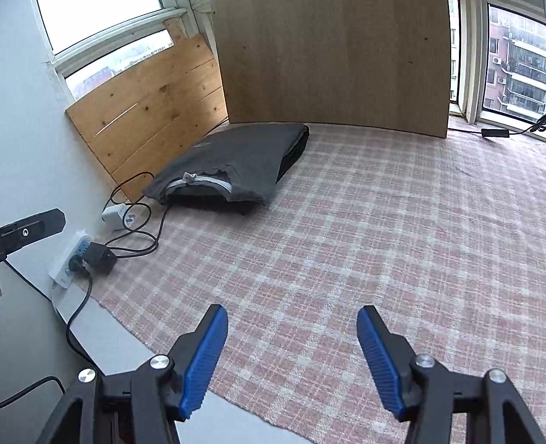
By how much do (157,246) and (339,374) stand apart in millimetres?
354

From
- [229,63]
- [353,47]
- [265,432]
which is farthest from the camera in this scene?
[229,63]

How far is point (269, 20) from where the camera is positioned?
0.489 metres

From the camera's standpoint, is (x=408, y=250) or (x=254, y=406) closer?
(x=254, y=406)

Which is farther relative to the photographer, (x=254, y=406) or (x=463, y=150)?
(x=463, y=150)

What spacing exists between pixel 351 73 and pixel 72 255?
68.9 centimetres

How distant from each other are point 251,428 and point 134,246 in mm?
373

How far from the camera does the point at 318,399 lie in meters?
0.218

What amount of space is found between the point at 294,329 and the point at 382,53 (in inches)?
20.62

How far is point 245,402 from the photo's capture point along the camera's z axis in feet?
0.759

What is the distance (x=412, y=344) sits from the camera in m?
0.225

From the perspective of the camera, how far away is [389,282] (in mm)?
285

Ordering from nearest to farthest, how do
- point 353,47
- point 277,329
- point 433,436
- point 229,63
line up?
point 433,436 < point 277,329 < point 353,47 < point 229,63

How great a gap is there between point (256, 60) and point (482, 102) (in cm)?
56.4

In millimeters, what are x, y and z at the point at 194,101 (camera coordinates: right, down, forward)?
(-217, -331, 654)

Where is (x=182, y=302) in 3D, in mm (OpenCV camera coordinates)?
(-126, 109, 341)

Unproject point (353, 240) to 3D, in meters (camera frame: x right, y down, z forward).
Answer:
(0.106, 0.024, 0.341)

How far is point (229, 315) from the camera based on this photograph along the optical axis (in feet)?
1.019

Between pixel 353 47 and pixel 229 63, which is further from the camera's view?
pixel 229 63

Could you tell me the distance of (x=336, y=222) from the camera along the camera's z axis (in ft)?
1.215

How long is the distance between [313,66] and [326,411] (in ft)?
2.022

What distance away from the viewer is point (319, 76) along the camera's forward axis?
0.524m

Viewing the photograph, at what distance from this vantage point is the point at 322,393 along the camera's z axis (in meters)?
0.222
